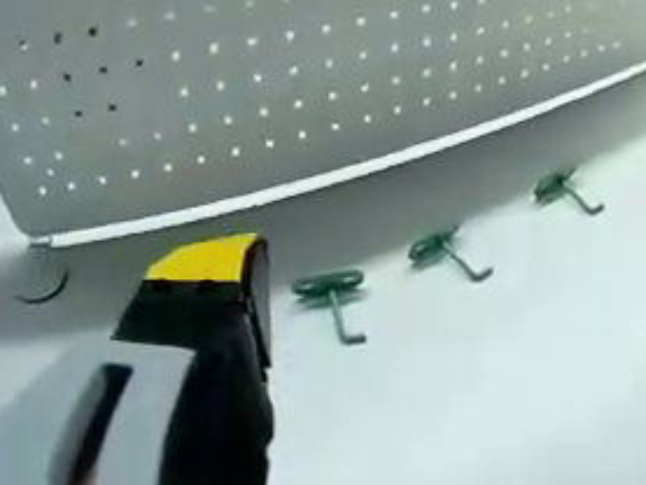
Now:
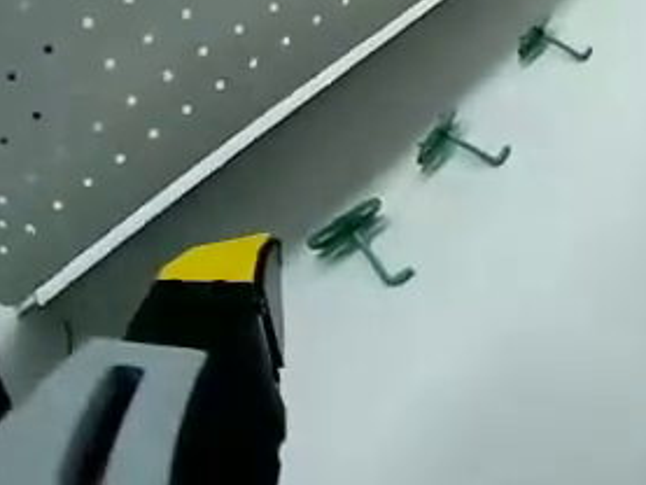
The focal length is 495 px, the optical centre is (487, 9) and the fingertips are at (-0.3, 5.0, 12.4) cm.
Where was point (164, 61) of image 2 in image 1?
[228, 108]
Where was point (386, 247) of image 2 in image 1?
[355, 314]
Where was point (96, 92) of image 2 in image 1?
[166, 109]
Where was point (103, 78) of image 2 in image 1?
[175, 101]
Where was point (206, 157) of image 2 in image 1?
[235, 197]
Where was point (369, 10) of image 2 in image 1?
[417, 123]
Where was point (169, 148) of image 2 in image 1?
[209, 176]
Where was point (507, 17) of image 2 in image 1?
[539, 160]
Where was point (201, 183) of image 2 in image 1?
[222, 215]
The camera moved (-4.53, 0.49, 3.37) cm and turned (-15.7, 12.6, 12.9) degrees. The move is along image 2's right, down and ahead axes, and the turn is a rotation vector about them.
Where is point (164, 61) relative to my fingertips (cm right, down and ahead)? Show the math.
In image 1: (228, 108)
Lens distortion: too large to triangulate
Depth by eye ≈ 22.4 cm
Right of the camera ≈ -17.4 cm
Down from the camera ≈ 2.8 cm
From the fingertips = (right, down, depth) - fingertips = (-17.4, 2.8, 22.4) - (-0.3, 5.0, 12.4) = (-17.1, -2.2, 10.0) cm
Would the fingertips close on that exact spot? no
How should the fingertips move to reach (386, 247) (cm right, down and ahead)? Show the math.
In image 1: (355, 314)
Lens distortion: large, but it has little effect on this depth
Without the rotation = (355, 314) rotated by (15.7, -12.6, -12.9) degrees = (311, 195)
Shift in x = 311 - 386 = -75 px
Pixels from centre = 311 - 487 = -176 px
Depth = (focal length × move right - pixels from centre × move ahead) / shift = (495 × (-4.53) - (-176) × 3.37) / (-75) = (-2242.35 - (-593.12)) / (-75) = -1649.23 / (-75) = 22.0 cm
Right of the camera ≈ -5.0 cm
Down from the camera ≈ 11.7 cm
From the fingertips = (right, down, depth) - fingertips = (-5.0, 11.7, 22.0) - (-0.3, 5.0, 12.4) = (-4.7, 6.7, 9.6) cm
Would the fingertips close on that exact spot? no
